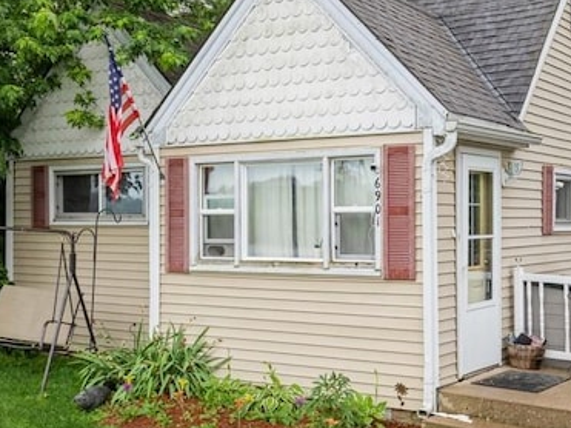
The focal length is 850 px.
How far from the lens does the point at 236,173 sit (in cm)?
892

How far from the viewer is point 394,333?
25.8ft

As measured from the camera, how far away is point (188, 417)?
809 cm

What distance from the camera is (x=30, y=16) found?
9.68 metres

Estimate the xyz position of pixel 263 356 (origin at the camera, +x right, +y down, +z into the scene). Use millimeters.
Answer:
(-219, 1448, 8766)

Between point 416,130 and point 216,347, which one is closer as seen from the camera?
point 416,130

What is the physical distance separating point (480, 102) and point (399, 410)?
3111mm

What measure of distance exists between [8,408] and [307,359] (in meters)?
3.00

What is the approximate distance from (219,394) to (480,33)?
5.13 meters

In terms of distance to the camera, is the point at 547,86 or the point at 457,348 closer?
the point at 457,348

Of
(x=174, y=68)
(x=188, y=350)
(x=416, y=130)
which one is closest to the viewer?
(x=416, y=130)

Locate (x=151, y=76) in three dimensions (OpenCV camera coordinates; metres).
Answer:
(-1.68, -1.73, 10.64)

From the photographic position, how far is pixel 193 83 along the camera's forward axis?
915 cm

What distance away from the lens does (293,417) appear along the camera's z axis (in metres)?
7.85

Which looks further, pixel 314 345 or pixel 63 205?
pixel 63 205

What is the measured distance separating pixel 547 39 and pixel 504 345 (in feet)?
11.5

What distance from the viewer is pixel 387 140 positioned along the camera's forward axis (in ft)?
25.8

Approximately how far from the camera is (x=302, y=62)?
8411 mm

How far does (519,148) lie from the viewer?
8.99 m

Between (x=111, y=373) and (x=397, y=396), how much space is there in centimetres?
306

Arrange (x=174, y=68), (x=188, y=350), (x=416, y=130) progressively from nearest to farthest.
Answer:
1. (x=416, y=130)
2. (x=188, y=350)
3. (x=174, y=68)

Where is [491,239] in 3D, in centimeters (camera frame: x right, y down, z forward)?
(208, 25, 858)

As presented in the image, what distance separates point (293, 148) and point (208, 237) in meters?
1.51
